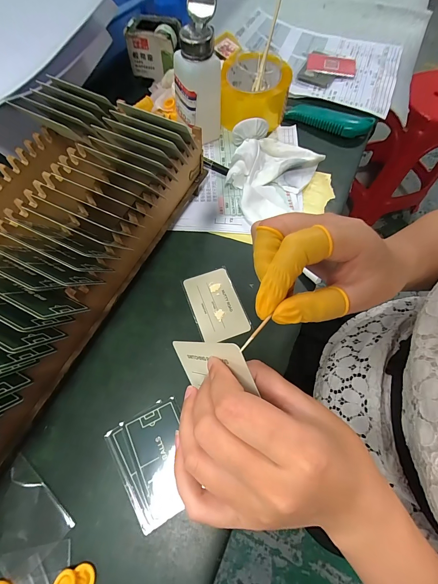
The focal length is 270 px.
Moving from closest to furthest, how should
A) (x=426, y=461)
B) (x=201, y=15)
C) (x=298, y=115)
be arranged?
(x=426, y=461)
(x=201, y=15)
(x=298, y=115)

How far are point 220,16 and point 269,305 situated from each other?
73.9 cm

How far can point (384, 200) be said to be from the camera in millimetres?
1209

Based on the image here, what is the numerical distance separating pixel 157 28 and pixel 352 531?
1.998 ft

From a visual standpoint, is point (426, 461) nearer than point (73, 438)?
Yes

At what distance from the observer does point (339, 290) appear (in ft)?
0.577

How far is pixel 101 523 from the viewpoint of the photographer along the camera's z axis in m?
0.226

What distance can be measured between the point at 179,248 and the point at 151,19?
1.214ft

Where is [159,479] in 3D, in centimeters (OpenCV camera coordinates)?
(-5.4, 16.9, 23.5)

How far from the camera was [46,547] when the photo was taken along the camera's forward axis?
0.702ft

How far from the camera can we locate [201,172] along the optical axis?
0.369 meters

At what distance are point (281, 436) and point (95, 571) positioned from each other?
22.0cm

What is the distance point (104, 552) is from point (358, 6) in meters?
0.933

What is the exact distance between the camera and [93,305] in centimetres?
27.2

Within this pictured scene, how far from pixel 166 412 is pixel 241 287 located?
6.38 inches

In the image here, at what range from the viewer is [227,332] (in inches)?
11.82

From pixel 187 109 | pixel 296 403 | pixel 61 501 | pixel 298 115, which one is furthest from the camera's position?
pixel 298 115

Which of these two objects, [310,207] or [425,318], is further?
[310,207]

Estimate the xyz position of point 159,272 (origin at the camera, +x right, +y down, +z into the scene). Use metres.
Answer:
(-0.074, -0.023, 0.325)

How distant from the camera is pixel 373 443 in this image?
307mm

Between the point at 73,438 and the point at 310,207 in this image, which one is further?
the point at 310,207

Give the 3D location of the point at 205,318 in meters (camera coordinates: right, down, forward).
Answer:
(-0.017, 0.031, 0.306)

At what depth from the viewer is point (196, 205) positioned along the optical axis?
1.223 feet
